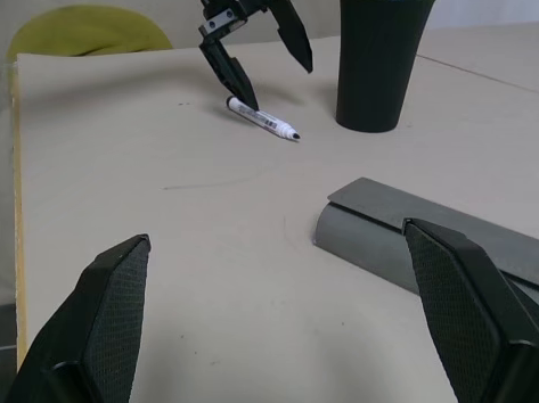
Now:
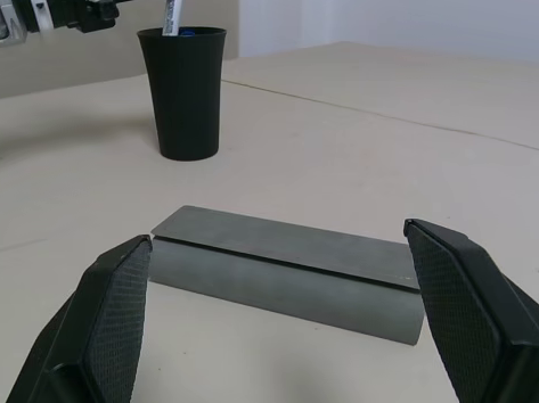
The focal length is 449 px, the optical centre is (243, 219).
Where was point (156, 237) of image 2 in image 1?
[333, 203]
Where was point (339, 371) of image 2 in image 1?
hidden
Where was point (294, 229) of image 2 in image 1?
[482, 224]
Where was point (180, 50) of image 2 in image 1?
[381, 14]
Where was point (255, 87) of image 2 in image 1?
[445, 63]
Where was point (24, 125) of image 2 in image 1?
[210, 76]
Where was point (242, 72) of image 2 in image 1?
[430, 45]
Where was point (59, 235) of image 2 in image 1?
[234, 183]
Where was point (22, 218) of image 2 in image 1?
[202, 161]
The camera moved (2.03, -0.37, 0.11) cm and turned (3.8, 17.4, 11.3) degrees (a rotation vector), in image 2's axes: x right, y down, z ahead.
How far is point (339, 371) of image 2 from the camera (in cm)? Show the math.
In image 1: hidden, so can't triangulate
Depth by eye ≈ 21.2 cm
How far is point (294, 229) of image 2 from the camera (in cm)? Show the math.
In image 1: (482, 224)
Lens distortion: small
Without the rotation = (482, 224) rotated by (-3.8, -17.4, -11.3) degrees = (328, 222)
Parallax in x = 328 − 294 = 34 px
Pixels from centre = 328 − 243 = 85 px
Depth = (focal length × move right − pixels from centre × move ahead) / parallax = (449 × 2.03 − 85 × 0.11) / 34 = (911.47 − 9.35) / 34 = 902.12 / 34 = 26.5 cm
